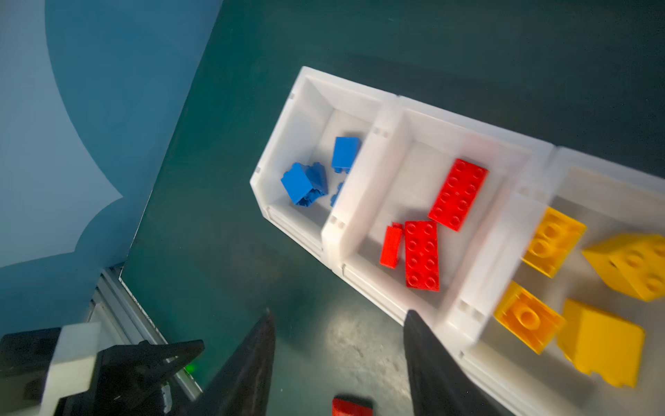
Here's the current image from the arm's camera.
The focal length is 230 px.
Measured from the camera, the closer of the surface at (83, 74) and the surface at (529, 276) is the surface at (529, 276).
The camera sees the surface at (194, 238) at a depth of 41.5cm.
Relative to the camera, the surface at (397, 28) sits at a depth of 31.1cm.
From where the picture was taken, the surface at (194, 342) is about 25.2cm away.
